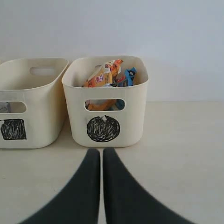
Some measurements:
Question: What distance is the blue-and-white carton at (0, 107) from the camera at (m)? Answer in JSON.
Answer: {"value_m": 0.465}

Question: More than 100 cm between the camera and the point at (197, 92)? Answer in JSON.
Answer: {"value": false}

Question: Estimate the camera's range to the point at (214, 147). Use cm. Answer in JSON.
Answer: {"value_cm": 49.0}

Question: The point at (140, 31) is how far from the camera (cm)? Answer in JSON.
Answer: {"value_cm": 59.4}

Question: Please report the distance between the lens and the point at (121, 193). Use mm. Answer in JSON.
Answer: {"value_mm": 76}

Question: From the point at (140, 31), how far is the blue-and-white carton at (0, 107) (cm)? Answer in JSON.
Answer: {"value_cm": 38.4}

